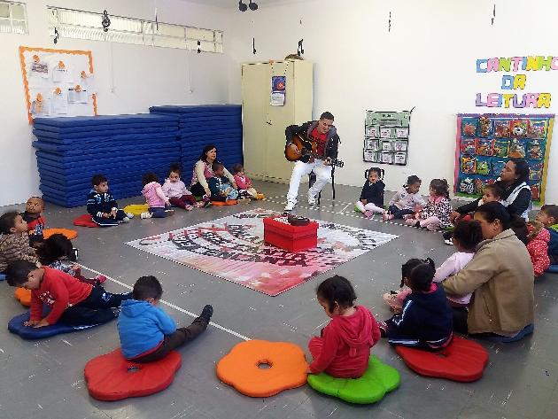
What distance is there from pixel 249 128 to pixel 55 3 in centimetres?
394

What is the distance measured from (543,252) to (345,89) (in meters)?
5.13

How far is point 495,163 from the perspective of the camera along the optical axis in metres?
7.06

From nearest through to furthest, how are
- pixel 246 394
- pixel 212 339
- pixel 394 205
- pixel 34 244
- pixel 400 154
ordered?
pixel 246 394, pixel 212 339, pixel 34 244, pixel 394 205, pixel 400 154

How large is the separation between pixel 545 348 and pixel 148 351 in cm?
265

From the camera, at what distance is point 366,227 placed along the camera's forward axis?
20.0ft

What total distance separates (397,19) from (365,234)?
13.4 feet

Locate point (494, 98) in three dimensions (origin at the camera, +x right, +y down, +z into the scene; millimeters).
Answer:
(3250, -1669, 6973)

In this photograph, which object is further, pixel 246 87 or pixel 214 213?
pixel 246 87

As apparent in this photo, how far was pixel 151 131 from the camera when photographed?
8023 mm

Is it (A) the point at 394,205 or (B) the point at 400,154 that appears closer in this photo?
(A) the point at 394,205

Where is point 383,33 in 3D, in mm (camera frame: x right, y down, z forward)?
(1797, -3018, 7922)

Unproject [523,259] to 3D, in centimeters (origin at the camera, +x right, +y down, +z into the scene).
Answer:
(163, 33, 307)

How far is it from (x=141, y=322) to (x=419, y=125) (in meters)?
6.27

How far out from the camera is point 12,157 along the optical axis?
7141 mm

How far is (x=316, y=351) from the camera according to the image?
2.84 metres

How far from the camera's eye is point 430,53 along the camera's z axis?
7.47 meters

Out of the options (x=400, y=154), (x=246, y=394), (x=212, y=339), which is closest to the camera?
(x=246, y=394)

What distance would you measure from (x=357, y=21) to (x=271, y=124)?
2393 millimetres

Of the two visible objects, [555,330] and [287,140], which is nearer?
[555,330]

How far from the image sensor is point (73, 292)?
3.42 m

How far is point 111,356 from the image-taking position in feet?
9.87

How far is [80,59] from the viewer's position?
759cm
